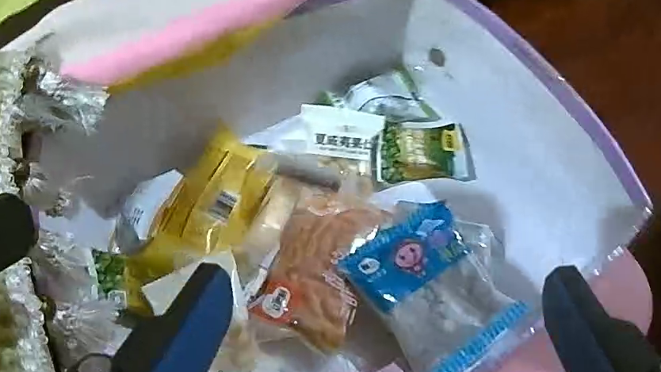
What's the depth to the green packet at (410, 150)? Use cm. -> Looks like 38.5 centimetres.
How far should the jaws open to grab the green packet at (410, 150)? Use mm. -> I'd estimate 46 millimetres.
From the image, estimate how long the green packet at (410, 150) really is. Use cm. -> Estimated 7.5 centimetres.
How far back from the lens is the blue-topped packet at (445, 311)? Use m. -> I'd say 0.289 metres.
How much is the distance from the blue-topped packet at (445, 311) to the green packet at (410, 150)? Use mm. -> Approximately 139 millimetres.
